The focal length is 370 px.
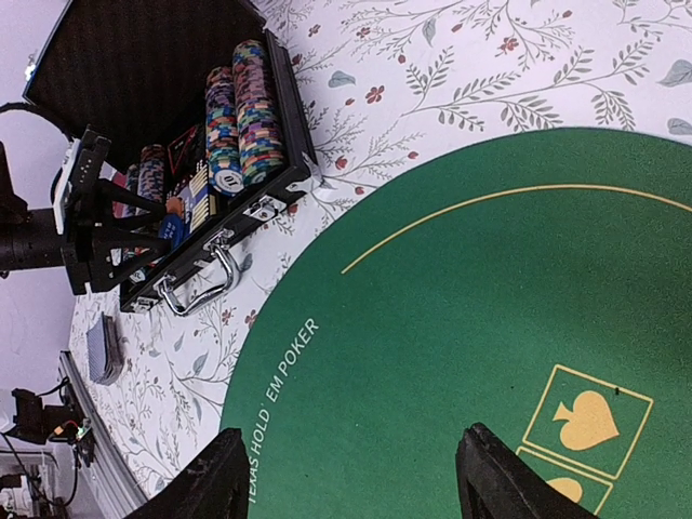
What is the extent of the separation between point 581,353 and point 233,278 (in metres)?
0.253

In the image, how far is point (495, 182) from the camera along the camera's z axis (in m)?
0.194

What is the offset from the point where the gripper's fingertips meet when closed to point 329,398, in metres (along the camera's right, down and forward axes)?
(-0.013, 0.038, 0.131)

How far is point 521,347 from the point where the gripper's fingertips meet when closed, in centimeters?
11.3

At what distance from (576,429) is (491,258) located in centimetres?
10.0

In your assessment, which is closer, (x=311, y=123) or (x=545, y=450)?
(x=545, y=450)

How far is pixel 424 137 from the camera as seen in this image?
0.229 metres

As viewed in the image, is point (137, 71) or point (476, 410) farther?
point (137, 71)

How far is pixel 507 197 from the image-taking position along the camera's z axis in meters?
0.188

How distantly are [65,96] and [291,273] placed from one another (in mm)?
408

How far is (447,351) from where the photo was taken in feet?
0.620

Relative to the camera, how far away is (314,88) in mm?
306

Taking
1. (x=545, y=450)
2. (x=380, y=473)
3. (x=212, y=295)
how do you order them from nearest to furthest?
(x=545, y=450) → (x=380, y=473) → (x=212, y=295)

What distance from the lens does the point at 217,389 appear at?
0.292 metres

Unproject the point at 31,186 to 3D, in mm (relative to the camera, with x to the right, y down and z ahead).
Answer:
(-635, -141, 542)

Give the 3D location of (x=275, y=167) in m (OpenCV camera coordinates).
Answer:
(-0.051, -0.063, 0.251)

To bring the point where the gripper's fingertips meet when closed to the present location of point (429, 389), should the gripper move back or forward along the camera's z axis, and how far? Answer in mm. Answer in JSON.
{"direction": "forward", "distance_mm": 96}

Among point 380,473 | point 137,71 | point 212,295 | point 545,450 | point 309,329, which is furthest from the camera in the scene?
point 137,71

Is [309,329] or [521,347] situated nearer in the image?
[521,347]

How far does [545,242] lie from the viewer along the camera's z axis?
0.171 metres

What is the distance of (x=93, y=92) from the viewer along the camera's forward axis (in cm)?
36.2

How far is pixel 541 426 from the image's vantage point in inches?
5.94

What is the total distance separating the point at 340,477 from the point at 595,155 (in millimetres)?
243

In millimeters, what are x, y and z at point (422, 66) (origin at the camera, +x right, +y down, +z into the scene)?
(55, -140, 243)

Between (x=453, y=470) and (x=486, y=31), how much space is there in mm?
283

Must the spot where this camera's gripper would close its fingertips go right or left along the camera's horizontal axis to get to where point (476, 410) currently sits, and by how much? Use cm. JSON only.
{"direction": "right", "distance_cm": 6.5}
